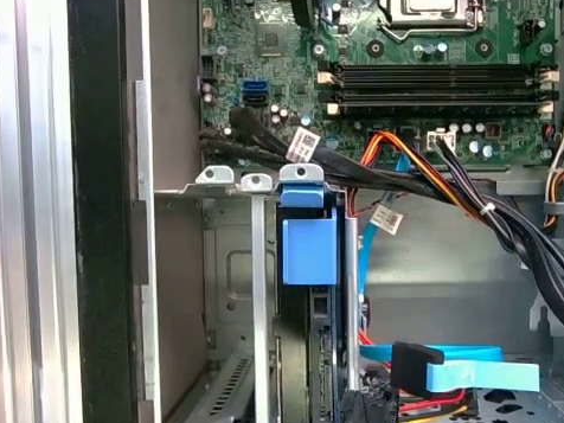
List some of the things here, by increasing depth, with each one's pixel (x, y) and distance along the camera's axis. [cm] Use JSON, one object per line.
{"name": "blue plastic latch", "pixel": [452, 375], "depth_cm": 13.4}
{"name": "blue plastic latch", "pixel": [303, 196], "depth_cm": 18.1}
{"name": "metal drive bracket", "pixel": [290, 173], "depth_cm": 18.5}
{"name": "metal drive bracket", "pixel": [213, 175], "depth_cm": 18.5}
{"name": "blue plastic latch", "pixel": [309, 245], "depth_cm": 18.8}
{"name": "blue flat cable", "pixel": [372, 352], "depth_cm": 23.6}
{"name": "blue flat cable", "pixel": [403, 164], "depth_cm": 28.9}

